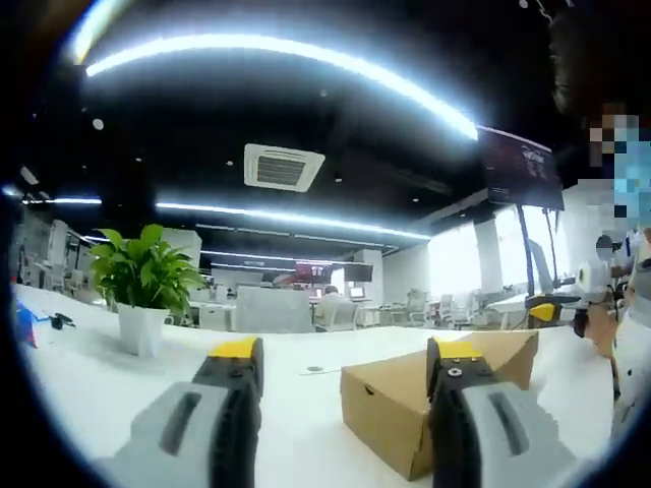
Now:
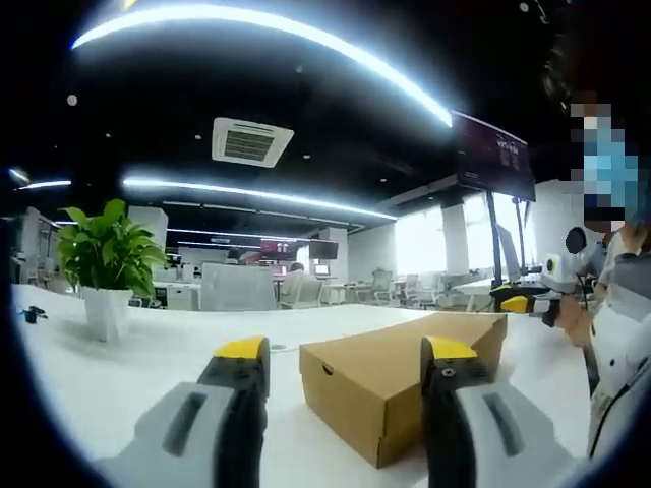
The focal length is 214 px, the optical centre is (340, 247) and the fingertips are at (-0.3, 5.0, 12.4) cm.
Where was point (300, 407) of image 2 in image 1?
[337, 425]
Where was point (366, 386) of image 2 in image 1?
[405, 404]
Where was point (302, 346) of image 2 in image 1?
[343, 368]
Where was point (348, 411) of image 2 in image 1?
[384, 428]
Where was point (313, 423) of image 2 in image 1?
[349, 440]
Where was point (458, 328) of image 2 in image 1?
[489, 345]
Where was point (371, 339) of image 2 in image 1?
[410, 360]
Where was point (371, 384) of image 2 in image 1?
[409, 402]
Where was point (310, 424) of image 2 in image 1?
[346, 441]
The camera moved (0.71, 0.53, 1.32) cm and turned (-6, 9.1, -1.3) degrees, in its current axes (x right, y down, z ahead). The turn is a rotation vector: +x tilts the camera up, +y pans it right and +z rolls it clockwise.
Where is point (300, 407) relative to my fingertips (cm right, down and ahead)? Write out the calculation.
Same point in image 1: (337, 425)
Lens distortion: too large to triangulate
Depth by eye: about 22.1 cm
Right of the camera: about -5.3 cm
Down from the camera: about 21.2 cm
Offset = (right, down, depth) - fingertips = (-5.3, 21.2, 22.1) - (-0.3, 5.0, 12.4) = (-5.0, 16.2, 9.7) cm
If I closed now, would that point be between the fingertips? no
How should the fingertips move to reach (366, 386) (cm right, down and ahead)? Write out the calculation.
Same point in image 1: (405, 404)
Lens distortion: too large to triangulate
Depth by eye: about 13.8 cm
Right of the camera: about 2.0 cm
Down from the camera: about 10.8 cm
Offset = (right, down, depth) - fingertips = (2.0, 10.8, 13.8) - (-0.3, 5.0, 12.4) = (2.3, 5.8, 1.4) cm
If I closed now, would that point be between the fingertips? no
